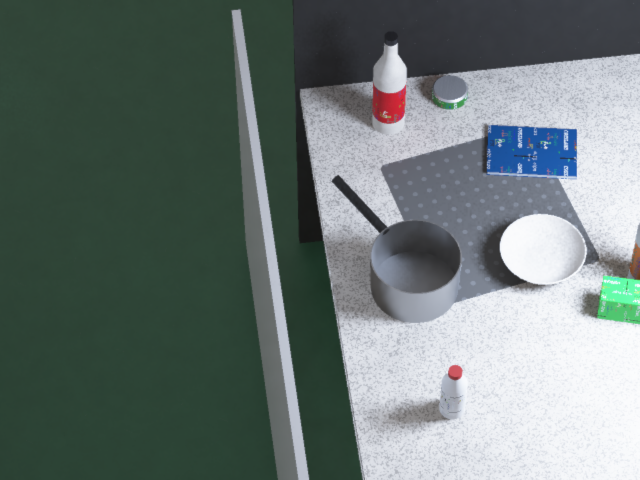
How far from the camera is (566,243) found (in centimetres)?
455.9

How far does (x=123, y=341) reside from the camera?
5.175 meters

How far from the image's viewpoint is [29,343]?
517.3 centimetres

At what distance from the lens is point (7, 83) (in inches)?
223.95

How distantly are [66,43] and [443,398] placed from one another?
2.009 m

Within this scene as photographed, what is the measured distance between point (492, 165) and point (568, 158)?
0.583ft

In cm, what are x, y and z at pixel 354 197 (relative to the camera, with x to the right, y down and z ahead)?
(7.6, -9.4, 449.2)

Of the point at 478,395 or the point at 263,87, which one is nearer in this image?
the point at 478,395

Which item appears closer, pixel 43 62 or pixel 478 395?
pixel 478 395

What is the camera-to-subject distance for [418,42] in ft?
15.665

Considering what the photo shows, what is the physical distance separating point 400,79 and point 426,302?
21.76 inches

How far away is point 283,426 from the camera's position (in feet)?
14.143

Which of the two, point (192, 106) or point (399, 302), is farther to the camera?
point (192, 106)

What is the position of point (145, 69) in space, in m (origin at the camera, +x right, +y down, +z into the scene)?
(-0.490, -0.479, 5.715)

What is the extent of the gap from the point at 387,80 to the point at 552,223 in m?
0.494

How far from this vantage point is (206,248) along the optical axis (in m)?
5.346

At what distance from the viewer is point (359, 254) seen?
4.565 m

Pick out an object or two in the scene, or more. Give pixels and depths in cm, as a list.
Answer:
- bottle (453, 393): 422.6 cm
